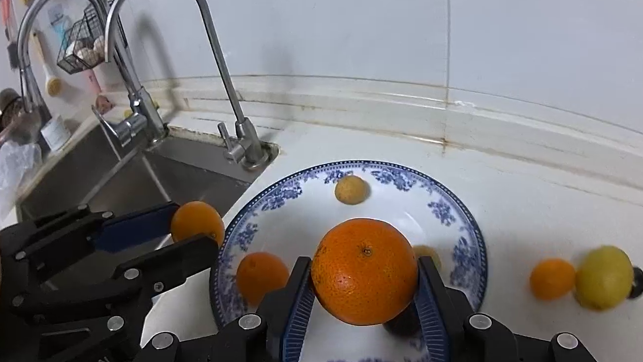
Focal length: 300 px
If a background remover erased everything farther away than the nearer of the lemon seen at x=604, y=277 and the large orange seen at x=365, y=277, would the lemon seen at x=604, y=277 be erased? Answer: Yes
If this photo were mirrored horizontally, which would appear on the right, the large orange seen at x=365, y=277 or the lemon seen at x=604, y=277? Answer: The large orange
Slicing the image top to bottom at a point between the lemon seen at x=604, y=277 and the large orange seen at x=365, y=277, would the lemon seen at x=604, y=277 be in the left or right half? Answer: Right
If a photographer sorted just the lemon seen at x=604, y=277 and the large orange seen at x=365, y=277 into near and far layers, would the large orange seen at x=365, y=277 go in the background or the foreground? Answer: The foreground
